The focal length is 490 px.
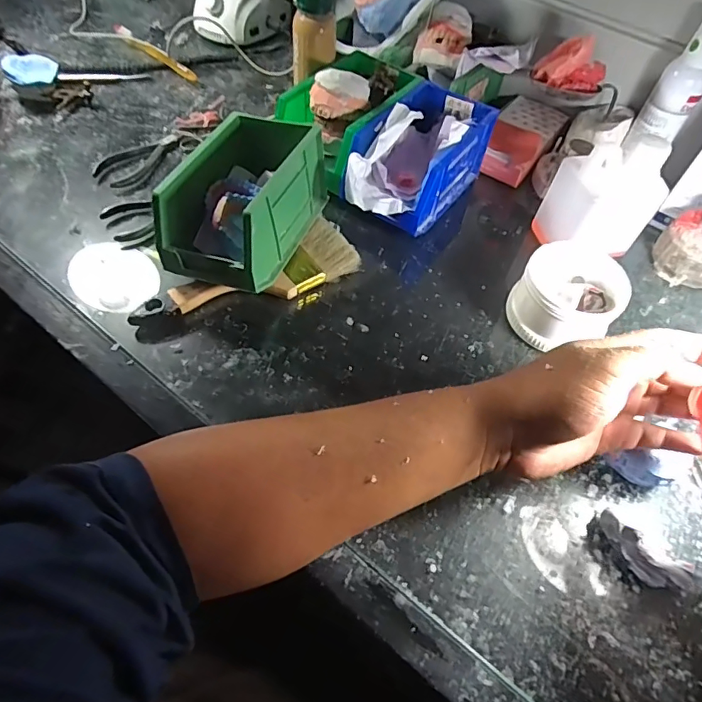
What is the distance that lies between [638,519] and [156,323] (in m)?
0.441

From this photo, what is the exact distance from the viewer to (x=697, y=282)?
53.1cm

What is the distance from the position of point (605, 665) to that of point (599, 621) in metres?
0.026

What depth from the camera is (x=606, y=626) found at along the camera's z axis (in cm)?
34.1

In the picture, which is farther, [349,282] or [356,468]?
[349,282]

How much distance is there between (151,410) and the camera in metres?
0.414

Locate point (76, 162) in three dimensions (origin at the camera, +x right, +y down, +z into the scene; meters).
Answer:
(-0.315, -0.216, 0.561)

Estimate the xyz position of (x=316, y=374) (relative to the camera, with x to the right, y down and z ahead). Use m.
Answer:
(-0.031, 0.021, 0.438)

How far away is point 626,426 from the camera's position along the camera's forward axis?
355 millimetres

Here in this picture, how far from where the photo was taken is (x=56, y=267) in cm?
48.1

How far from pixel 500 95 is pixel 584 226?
0.304 metres

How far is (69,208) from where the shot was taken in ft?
1.723

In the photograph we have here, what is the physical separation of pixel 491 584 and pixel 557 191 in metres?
0.393

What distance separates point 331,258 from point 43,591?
0.362m

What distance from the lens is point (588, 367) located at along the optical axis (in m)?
0.297

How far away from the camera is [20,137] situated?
581 mm

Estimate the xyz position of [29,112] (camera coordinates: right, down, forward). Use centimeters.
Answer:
(-39.7, -29.5, 60.4)

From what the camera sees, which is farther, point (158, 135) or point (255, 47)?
point (255, 47)

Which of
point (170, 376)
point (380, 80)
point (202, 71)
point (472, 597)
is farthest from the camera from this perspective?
point (202, 71)

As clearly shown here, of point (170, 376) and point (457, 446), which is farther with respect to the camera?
point (170, 376)

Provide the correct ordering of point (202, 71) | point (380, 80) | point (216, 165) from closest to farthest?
point (216, 165), point (380, 80), point (202, 71)

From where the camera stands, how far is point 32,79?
59.3 cm

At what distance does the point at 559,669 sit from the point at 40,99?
79.0cm
